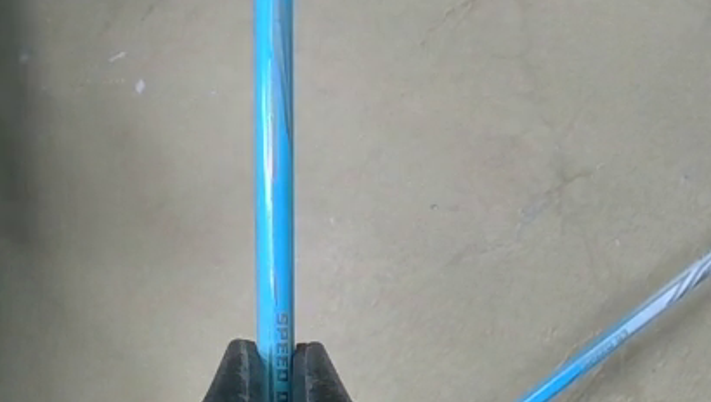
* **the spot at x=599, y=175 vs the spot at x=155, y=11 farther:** the spot at x=155, y=11
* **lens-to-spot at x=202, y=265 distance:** 12.8 inches
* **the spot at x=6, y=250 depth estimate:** 13.8 inches
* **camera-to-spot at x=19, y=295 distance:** 13.5 inches
